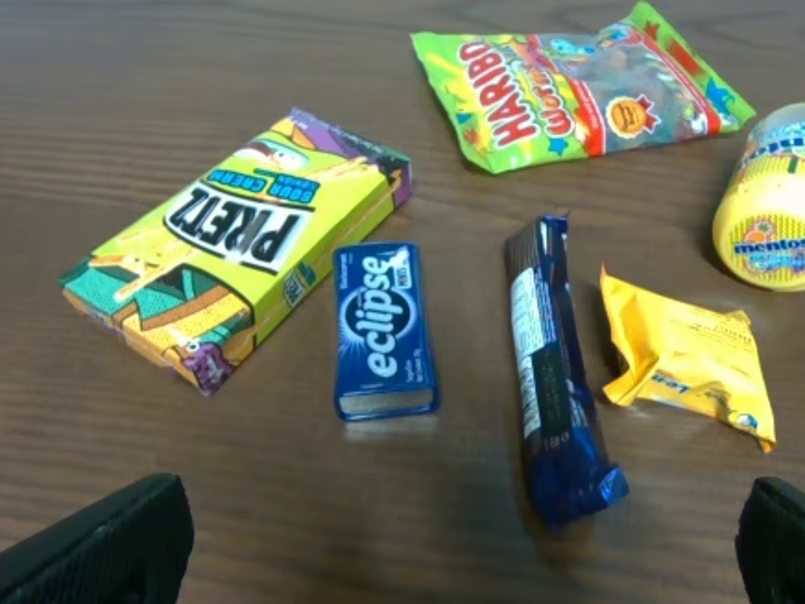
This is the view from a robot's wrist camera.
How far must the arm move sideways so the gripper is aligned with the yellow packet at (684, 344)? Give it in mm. right by 84 mm
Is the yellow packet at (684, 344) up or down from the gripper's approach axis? down
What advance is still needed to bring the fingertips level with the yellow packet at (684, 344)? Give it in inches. 4.8 in
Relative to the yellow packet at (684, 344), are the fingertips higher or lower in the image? lower
